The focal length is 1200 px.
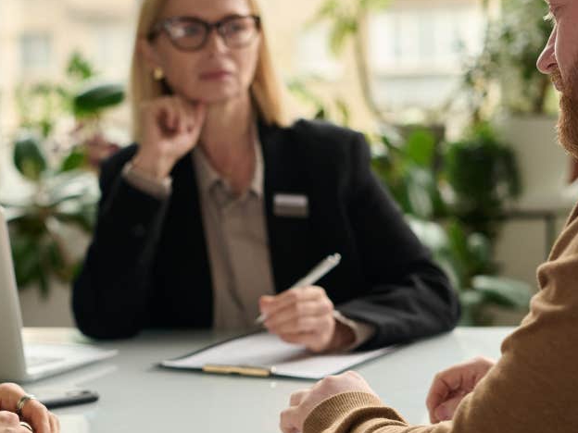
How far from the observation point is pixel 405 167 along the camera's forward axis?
3.45 m

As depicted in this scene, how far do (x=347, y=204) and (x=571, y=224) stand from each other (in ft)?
4.26

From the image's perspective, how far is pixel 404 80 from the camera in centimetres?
390

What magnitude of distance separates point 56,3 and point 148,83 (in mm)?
1340

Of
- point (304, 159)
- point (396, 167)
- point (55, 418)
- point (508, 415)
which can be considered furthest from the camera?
point (396, 167)

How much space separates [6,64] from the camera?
3.86m

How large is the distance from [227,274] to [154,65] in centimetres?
49

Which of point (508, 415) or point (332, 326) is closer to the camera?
point (508, 415)

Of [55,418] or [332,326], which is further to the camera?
[332,326]

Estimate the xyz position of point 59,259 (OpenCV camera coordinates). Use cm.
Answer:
(-67, 13, 350)

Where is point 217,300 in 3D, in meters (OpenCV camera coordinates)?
(-0.15, 0.17, 2.47)

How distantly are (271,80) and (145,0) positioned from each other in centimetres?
33

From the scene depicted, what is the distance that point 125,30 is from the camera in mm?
3836

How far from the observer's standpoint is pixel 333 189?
7.92 ft

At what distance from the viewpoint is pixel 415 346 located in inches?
82.3

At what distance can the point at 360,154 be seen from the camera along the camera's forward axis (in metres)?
2.47

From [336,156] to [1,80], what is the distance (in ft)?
5.88

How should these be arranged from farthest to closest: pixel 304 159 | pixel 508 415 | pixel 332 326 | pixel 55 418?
pixel 304 159 > pixel 332 326 > pixel 55 418 > pixel 508 415

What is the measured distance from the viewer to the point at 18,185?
3802mm

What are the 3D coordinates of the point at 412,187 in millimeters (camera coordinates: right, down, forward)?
(351, -83, 3419)

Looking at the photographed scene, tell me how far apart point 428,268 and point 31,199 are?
1600 mm

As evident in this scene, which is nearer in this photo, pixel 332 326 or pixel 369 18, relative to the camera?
pixel 332 326

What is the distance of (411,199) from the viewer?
341cm
